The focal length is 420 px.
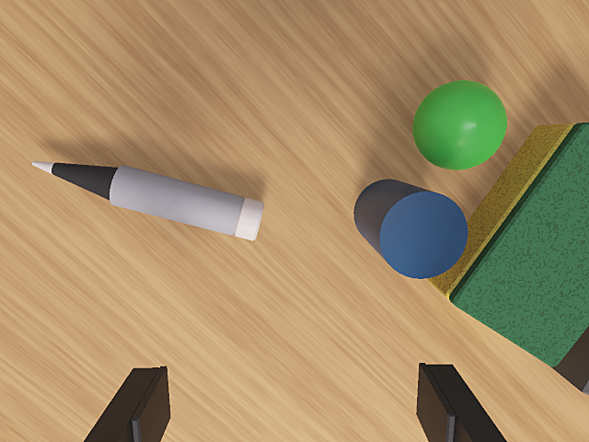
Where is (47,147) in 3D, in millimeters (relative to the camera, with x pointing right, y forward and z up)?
(-105, 179, 31)

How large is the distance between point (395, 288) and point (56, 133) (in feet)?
0.54

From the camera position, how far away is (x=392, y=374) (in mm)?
207

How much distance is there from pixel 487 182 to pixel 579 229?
4.1 cm

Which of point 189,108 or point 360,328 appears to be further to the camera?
point 360,328

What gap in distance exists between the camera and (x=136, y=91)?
0.18 meters

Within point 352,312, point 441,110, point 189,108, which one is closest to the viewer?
point 441,110

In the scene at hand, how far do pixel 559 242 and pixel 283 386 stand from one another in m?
0.14

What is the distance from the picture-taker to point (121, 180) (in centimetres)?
16.7

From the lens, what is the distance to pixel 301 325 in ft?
0.65

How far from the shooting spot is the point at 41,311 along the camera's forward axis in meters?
0.19

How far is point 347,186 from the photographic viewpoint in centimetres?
18.8

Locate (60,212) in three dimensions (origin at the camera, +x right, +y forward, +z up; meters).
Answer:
(-0.103, 0.184, 0.004)

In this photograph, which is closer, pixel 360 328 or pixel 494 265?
pixel 494 265

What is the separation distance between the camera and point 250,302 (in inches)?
7.72

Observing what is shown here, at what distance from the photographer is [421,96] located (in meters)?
0.18

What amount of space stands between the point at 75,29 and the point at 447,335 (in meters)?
0.21
